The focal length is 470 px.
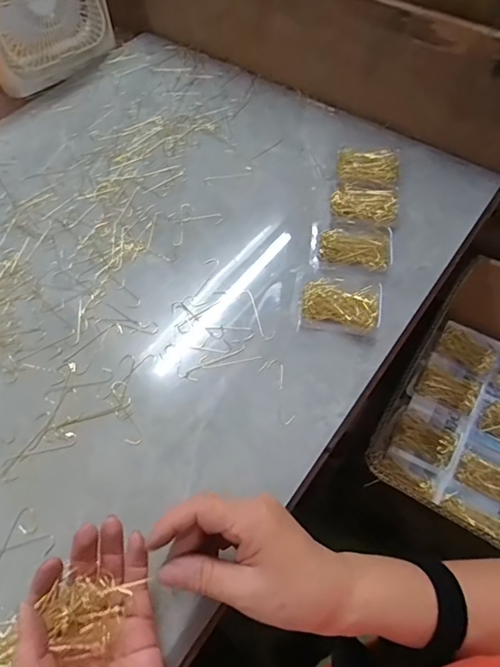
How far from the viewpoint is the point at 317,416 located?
16.60 inches

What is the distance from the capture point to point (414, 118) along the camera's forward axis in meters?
0.612

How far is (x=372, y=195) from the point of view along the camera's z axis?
0.540 m

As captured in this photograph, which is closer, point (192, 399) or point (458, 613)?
point (458, 613)

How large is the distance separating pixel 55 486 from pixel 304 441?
0.694ft

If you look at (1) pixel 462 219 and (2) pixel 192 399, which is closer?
(2) pixel 192 399

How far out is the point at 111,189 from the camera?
580 millimetres

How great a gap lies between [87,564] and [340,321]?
293 mm

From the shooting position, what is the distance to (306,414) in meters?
0.422

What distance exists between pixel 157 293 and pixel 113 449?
0.167 m

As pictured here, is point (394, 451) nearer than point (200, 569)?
No

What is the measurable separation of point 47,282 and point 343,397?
0.329 m

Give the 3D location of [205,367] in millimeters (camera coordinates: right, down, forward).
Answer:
(-42, 32, 449)

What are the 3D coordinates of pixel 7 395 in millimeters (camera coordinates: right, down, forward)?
(-223, 57, 433)

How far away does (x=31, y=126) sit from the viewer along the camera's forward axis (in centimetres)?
64.7

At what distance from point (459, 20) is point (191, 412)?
0.482 m

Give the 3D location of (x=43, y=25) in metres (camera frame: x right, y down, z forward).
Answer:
(-0.300, -0.447, 0.677)

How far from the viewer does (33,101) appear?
68.8cm

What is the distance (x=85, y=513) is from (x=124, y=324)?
0.178 meters

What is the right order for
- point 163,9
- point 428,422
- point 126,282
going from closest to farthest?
point 126,282, point 428,422, point 163,9

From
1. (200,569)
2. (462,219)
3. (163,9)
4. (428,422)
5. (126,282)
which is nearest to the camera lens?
(200,569)

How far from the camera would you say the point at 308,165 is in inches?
23.71

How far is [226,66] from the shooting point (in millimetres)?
722
